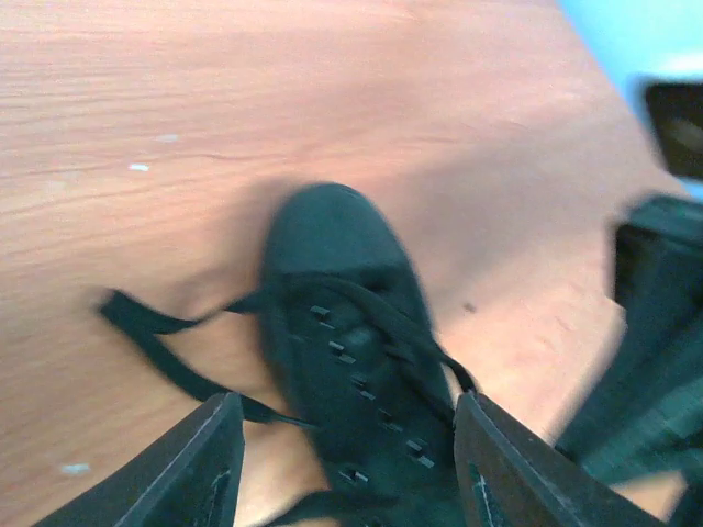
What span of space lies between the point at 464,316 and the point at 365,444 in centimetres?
13.3

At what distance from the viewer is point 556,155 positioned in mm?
409

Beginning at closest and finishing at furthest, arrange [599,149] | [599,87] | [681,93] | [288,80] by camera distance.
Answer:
[681,93]
[288,80]
[599,149]
[599,87]

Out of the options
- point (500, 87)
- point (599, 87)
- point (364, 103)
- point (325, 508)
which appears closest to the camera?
point (325, 508)

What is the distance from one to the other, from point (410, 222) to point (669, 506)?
0.27m

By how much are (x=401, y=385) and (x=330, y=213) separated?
3.28 inches

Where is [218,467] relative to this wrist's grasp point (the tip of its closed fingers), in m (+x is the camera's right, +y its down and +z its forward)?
(-0.025, 0.003, -0.016)

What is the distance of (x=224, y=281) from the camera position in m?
0.21

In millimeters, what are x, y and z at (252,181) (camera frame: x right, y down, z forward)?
(-54, -47, 242)

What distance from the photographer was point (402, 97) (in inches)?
13.22

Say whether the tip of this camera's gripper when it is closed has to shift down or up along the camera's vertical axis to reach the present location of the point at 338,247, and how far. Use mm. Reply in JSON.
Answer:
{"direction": "up", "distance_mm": 43}

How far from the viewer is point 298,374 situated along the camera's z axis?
0.18 m

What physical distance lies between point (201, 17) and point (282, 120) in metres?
0.09

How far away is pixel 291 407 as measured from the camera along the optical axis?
185mm

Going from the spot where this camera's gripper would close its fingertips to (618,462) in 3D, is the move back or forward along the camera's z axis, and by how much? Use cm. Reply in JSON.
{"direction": "forward", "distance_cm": 1.9}

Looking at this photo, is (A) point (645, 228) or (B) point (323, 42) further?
(B) point (323, 42)

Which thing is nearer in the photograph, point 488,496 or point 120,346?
point 488,496

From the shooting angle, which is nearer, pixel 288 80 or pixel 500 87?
pixel 288 80

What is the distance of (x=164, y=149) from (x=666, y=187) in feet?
1.79

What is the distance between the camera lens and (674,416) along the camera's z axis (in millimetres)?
111

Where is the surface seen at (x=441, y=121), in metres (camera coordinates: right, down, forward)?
(0.076, -0.117, 0.346)

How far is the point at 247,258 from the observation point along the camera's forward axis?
0.731 feet

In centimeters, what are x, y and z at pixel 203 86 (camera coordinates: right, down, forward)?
(-8.5, -10.6, 25.3)

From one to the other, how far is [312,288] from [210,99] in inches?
5.62

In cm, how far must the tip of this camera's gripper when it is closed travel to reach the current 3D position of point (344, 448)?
8.0

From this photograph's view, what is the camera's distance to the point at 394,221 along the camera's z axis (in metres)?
0.28

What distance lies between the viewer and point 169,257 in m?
0.20
